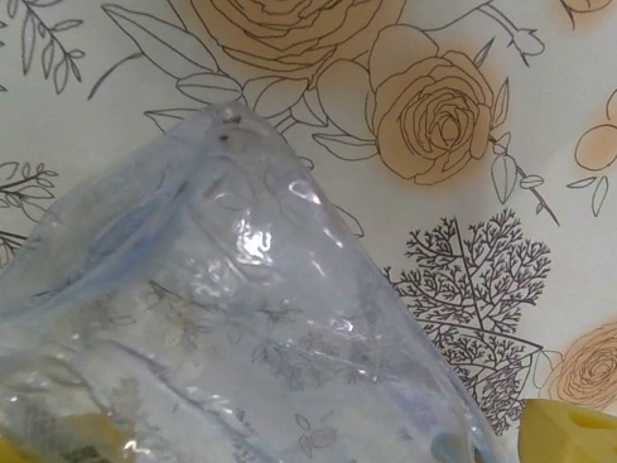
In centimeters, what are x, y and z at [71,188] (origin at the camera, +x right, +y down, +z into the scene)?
(-4.3, -0.8, 9.0)

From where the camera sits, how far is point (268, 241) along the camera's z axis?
0.307 ft

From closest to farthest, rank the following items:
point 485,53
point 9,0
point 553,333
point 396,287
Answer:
point 9,0 → point 485,53 → point 396,287 → point 553,333

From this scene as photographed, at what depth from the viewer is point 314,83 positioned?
3.59 inches

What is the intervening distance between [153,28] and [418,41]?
4.7 cm

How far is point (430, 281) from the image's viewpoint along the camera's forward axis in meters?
0.12

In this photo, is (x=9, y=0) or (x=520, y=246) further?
(x=520, y=246)

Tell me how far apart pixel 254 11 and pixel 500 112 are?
0.05 m

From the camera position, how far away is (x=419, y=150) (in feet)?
0.34

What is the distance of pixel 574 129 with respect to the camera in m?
0.11

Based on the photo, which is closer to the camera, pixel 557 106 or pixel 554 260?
pixel 557 106

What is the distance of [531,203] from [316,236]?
54mm

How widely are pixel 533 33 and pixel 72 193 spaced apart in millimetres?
93

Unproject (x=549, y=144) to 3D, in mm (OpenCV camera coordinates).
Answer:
(54, -19, 109)

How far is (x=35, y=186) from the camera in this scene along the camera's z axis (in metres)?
0.09

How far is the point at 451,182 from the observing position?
4.23 inches

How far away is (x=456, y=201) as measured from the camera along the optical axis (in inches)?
4.33

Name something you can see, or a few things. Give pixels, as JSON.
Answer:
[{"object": "bottle", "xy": [246, 362]}]
